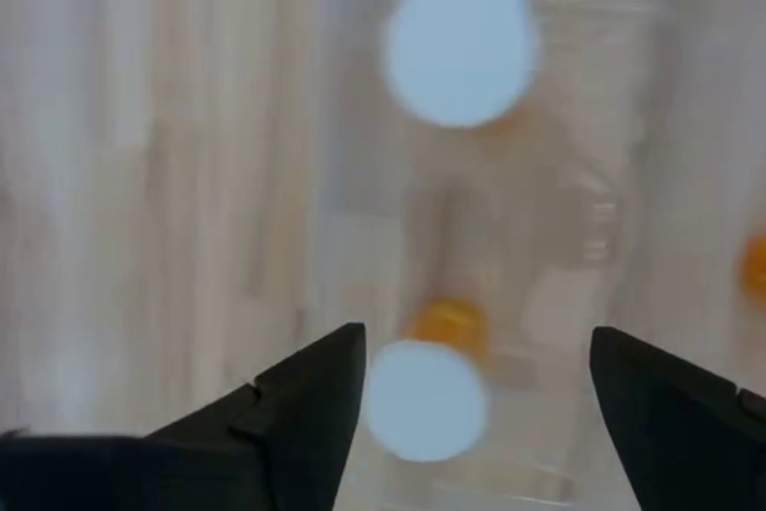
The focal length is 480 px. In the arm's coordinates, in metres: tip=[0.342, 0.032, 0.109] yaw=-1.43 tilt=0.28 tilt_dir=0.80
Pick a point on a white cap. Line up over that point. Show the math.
White cap: at (426, 396)
Spot straight below the gripper: (510, 278)
Gap right in the image ≈ -0.026 m
Gap up in the image ≈ -0.031 m
Image right, in the arm's axes = (cos(yaw), sin(yaw)) = (cos(-1.43), sin(-1.43)) = (0.140, -0.990)
Image up, in the arm's axes = (-sin(yaw), cos(yaw)) = (0.990, 0.140)
Move = gap right · image right + gap up · image up = -0.026 · (0.140, -0.990) + (-0.031) · (0.990, 0.140) = (-0.034, 0.021) m
Goal = tip + move = (0.342, 0.032) + (-0.034, 0.021) = (0.308, 0.053) m
Length of the move = √((-0.034)² + 0.021²) = 0.040 m
Lined up before moving (within 0.02 m)? 0.040 ≥ 0.02, so no
